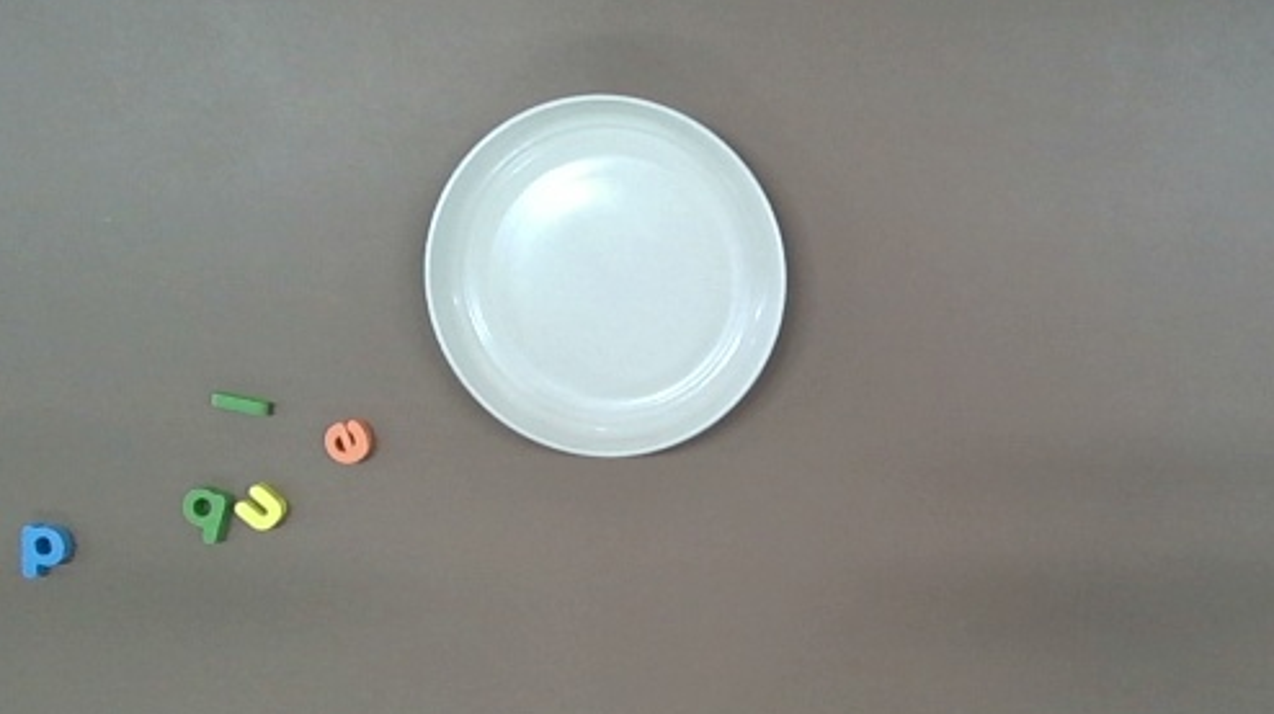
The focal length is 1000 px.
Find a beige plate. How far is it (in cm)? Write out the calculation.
Position in the image: (604, 277)
Edge pixels: (424, 277), (787, 277)
Apparent span = 787 − 424 = 363 px
Actual span ≈ 20.0 cm
Distance from the camera = focal length × actual span / apparent span = 1000 × 20.0 / 363 = 55.1 cm
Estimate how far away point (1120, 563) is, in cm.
60.7
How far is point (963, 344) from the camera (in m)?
0.583
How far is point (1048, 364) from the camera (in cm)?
58.4
